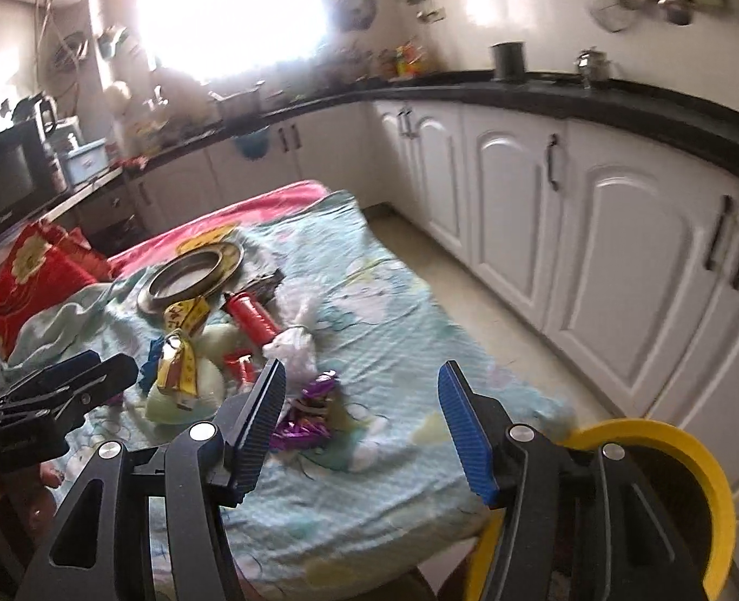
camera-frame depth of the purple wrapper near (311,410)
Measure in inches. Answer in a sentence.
The purple wrapper near (311,410) sits 10.0 inches from the camera.
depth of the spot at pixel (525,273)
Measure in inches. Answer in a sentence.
The spot at pixel (525,273) sits 34.4 inches from the camera.
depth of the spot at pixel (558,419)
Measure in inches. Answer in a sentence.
The spot at pixel (558,419) sits 9.3 inches from the camera.
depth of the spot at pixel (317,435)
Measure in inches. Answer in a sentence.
The spot at pixel (317,435) sits 9.3 inches from the camera.
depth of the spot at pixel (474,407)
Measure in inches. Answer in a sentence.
The spot at pixel (474,407) sits 3.6 inches from the camera.
